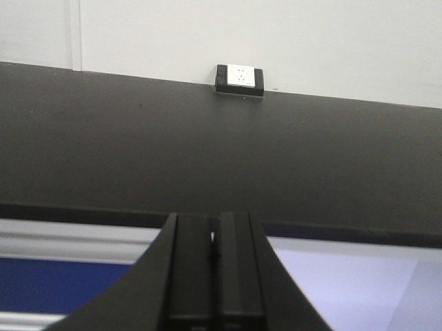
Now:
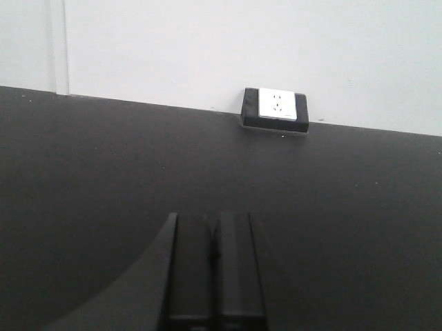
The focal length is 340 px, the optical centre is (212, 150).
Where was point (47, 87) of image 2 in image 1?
[65, 65]
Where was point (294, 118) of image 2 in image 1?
[253, 85]
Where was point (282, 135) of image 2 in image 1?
[244, 98]
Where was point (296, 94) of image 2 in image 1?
[255, 69]
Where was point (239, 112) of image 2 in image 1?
[213, 84]
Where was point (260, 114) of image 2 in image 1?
[228, 83]
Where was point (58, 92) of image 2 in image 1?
[74, 69]
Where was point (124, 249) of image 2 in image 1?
[141, 142]
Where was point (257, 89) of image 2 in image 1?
[226, 65]
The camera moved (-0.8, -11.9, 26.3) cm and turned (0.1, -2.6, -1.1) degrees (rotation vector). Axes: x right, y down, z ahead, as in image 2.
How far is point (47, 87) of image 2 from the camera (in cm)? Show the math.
Match in image 1: (65, 65)
Lens distortion: small
Without the rotation = (65, 65) rotated by (-0.1, 2.6, 1.1) degrees = (85, 65)
Shift in x = 85 - 47 = 38 px
Pixels from centre = 85 - 212 = -127 px
Depth = (focal length * move right - pixels from centre * move ahead) / shift = (340 * (-0.8) - (-127) * 26.3) / 38 = (-272 - (-3340.1)) / 38 = 3068.1 / 38 = 80.7 cm
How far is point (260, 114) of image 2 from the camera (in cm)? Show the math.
Match in image 1: (228, 83)
Lens distortion: small
Without the rotation = (228, 83) rotated by (-0.1, 2.6, 1.1) degrees = (245, 84)
Shift in y = 84 - 114 = -30 px
Pixels from centre = 84 - 150 = -66 px
Depth = (focal length * move down - pixels from centre * move ahead) / shift = (340 * (-11.9) - (-66) * 26.3) / (-30) = (-4046 - (-1735.8)) / (-30) = -2310.2 / (-30) = 77.0 cm
